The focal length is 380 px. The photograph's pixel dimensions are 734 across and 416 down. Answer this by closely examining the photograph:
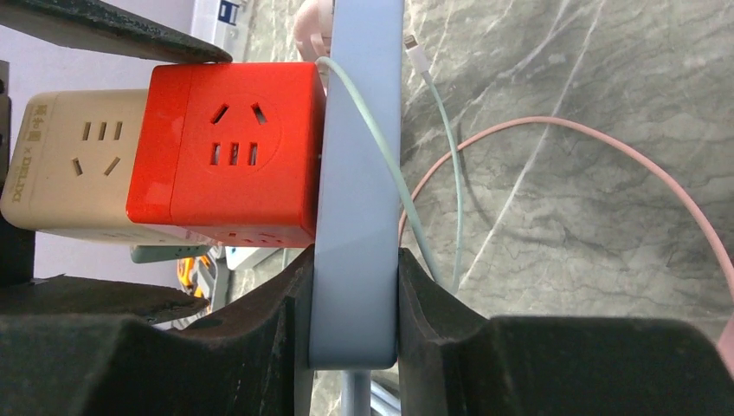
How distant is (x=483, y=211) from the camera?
22.6 cm

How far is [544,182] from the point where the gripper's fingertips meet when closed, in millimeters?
112

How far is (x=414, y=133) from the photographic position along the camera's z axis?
272mm

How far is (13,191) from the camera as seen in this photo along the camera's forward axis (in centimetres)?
13.2

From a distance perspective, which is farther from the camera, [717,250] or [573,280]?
[573,280]

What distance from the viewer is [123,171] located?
0.132 metres

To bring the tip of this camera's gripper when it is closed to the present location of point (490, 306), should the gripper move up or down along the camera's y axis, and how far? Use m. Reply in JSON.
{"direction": "down", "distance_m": 0.040}

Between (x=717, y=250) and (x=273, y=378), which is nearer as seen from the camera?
(x=273, y=378)

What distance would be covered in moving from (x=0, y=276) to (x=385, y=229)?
151 millimetres

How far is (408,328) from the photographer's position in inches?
3.56

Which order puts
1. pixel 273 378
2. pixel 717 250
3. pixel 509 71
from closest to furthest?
pixel 273 378 < pixel 717 250 < pixel 509 71

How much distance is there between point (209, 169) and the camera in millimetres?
121

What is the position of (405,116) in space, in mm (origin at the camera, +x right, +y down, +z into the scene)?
(24, -67, 280)

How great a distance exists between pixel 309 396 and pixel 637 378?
11.2 centimetres

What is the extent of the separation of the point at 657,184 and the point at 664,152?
1.3 cm

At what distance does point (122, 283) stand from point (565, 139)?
0.213m

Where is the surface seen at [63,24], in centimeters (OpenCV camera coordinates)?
(-9.4, -5.5, 11.3)

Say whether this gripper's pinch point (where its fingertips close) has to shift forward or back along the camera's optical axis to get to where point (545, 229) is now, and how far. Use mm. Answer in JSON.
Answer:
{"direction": "forward", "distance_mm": 47}

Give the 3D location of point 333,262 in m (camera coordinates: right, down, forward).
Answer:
(-0.013, 0.018, 0.118)

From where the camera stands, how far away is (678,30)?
156 millimetres

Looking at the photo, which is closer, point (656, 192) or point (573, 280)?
point (656, 192)

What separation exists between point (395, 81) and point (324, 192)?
0.160ft

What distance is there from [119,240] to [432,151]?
18.6cm

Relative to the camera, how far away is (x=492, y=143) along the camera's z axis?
223 mm

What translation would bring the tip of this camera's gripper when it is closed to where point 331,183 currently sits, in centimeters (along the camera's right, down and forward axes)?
(-0.8, -2.6, -2.4)

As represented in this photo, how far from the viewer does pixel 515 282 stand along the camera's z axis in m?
0.209

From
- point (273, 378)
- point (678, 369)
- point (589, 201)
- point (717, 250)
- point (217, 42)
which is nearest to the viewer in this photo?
point (678, 369)
